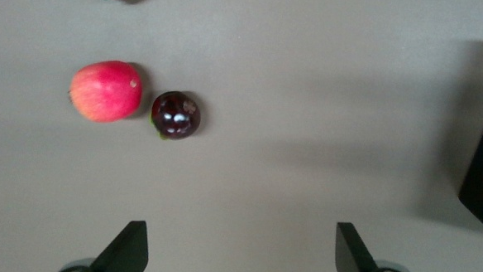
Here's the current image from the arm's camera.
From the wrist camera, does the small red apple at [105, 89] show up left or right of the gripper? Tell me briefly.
My answer: left.

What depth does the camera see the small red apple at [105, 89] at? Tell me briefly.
Close to 36.2 cm.

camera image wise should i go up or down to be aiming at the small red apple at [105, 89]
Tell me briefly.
The answer is up.

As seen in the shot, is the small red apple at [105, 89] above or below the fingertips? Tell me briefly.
The small red apple at [105, 89] appears above the fingertips in the shot.

